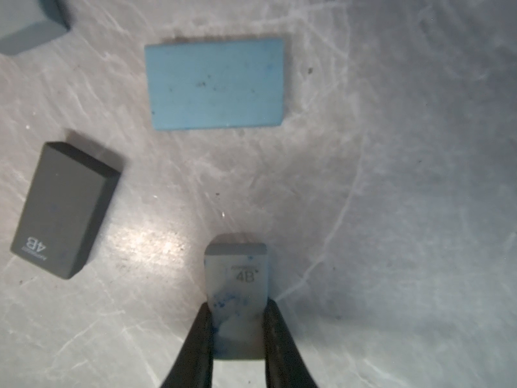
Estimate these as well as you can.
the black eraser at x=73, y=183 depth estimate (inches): 3.1
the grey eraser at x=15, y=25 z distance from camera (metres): 0.068
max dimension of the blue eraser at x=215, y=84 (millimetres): 44
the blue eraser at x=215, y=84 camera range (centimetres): 7.1
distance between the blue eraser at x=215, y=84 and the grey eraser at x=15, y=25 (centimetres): 6.5
